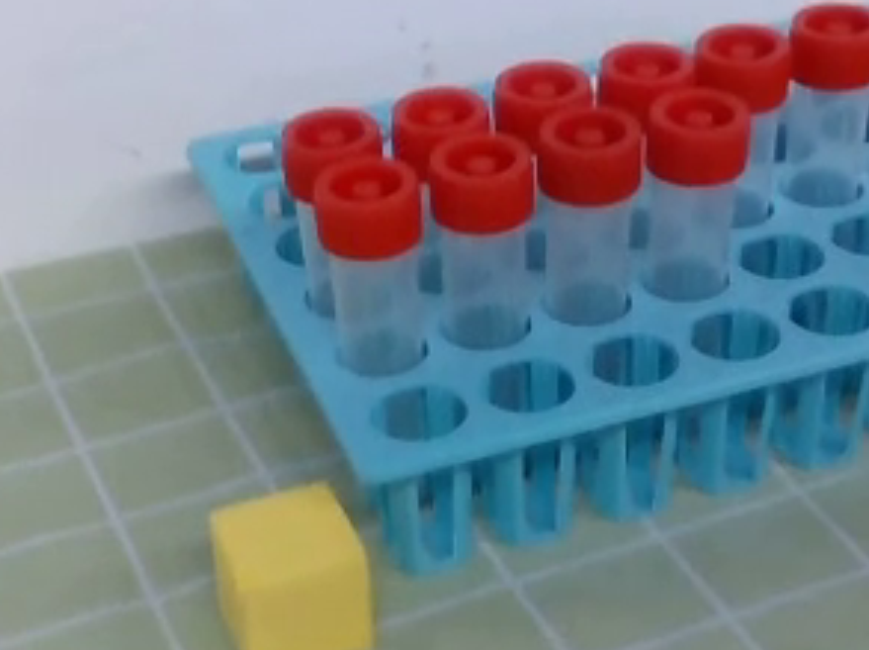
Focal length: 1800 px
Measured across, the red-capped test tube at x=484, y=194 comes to 26 millimetres.
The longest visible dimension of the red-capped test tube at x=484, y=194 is 66 millimetres.
